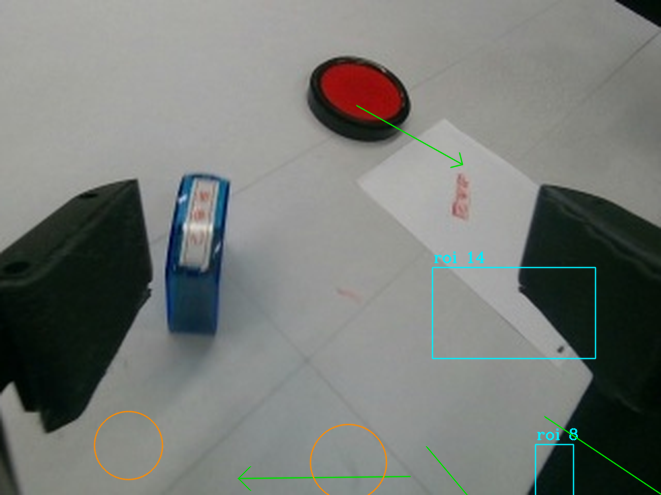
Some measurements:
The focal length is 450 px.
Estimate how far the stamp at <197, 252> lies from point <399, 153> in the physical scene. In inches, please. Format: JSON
{"result_in": 6.9}
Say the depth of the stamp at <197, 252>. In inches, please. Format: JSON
{"result_in": 6.2}
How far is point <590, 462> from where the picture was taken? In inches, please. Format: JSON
{"result_in": 9.1}
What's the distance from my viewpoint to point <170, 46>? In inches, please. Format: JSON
{"result_in": 11.4}
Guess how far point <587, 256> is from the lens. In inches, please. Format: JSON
{"result_in": 3.2}
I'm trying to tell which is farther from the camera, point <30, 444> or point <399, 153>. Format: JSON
{"result": "point <399, 153>"}
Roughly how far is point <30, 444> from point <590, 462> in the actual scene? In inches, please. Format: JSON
{"result_in": 10.0}
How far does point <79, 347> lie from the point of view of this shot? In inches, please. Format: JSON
{"result_in": 2.8}
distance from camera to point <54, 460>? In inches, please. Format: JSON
{"result_in": 6.1}
